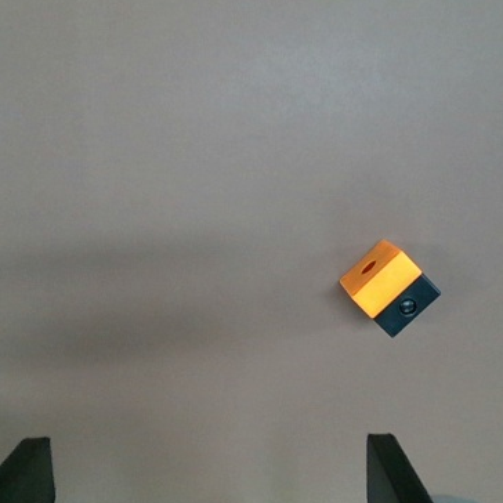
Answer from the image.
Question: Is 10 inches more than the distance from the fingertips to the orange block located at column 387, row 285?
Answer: no

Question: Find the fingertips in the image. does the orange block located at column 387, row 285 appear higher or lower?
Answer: higher

